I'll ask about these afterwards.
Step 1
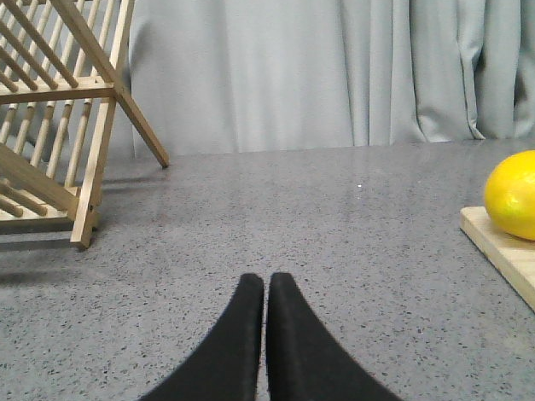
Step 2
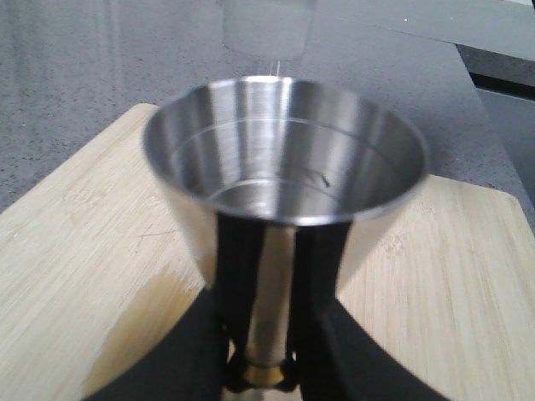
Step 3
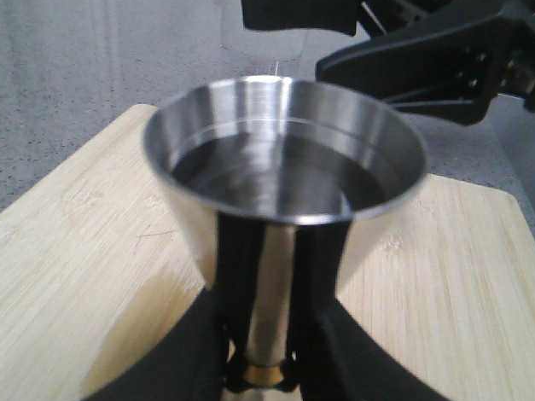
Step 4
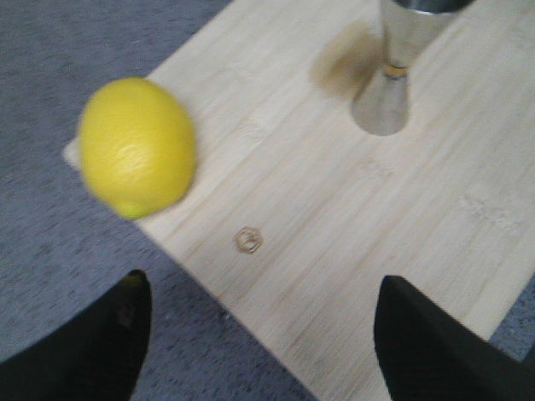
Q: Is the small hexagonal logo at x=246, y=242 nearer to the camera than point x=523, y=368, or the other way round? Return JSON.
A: {"value": "point x=523, y=368"}
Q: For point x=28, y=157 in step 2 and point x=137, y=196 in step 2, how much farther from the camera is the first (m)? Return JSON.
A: {"value_m": 0.042}
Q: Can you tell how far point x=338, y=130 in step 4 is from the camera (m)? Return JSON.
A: {"value_m": 0.288}
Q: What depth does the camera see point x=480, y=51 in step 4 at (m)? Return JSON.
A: {"value_m": 0.307}
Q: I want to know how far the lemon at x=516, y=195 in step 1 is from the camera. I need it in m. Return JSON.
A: {"value_m": 0.294}
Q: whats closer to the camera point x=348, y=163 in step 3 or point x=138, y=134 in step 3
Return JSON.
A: {"value": "point x=348, y=163 in step 3"}
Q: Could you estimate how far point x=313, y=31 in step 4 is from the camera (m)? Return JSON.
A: {"value_m": 0.317}
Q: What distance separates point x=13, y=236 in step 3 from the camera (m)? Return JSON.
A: {"value_m": 0.193}
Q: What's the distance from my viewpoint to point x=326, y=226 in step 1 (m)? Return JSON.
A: {"value_m": 0.412}
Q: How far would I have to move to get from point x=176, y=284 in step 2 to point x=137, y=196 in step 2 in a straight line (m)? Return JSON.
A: {"value_m": 0.064}
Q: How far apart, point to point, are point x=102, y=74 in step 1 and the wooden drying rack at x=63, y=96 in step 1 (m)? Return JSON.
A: {"value_m": 0.059}
